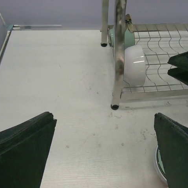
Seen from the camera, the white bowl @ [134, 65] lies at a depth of 16.2 in.
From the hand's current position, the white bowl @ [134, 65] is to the right.
